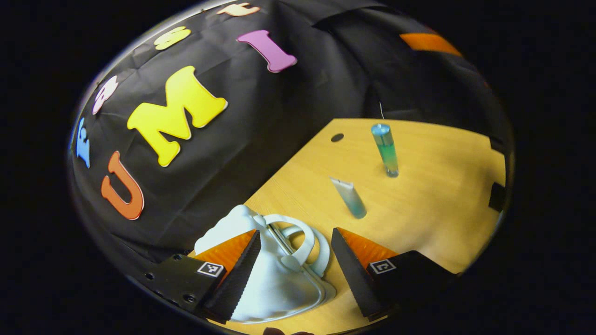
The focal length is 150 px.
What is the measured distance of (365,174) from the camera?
34.5cm

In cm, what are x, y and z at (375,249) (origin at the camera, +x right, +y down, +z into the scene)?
(6.0, 6.8, 8.6)

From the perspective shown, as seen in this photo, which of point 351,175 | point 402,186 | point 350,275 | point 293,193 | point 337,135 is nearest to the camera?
point 350,275

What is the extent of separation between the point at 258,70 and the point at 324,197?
0.56 meters

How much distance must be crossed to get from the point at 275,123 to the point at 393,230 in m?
0.54

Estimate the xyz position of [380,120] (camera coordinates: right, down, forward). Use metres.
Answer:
(0.318, -0.213, 0.475)

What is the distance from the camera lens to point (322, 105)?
61.5 cm

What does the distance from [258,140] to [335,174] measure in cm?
31.4

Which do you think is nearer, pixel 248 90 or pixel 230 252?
pixel 230 252

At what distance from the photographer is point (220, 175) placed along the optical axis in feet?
1.65

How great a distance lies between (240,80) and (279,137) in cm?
30.8

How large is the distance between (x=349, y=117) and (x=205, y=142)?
0.68 metres

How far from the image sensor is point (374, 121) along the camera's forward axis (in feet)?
1.61

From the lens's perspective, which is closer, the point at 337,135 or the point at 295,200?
the point at 295,200

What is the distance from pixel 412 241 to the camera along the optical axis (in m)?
0.17

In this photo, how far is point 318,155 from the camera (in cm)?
52.4

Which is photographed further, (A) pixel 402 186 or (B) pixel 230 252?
(A) pixel 402 186

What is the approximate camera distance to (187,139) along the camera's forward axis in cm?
40.6

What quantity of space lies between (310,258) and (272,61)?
741mm

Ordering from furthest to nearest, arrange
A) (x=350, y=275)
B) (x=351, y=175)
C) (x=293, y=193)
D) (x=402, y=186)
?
(x=293, y=193) > (x=351, y=175) > (x=402, y=186) > (x=350, y=275)

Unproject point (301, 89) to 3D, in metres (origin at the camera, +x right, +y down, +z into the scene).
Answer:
(0.021, -0.388, 0.548)

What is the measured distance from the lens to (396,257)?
62mm

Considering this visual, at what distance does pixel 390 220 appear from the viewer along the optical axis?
226 mm
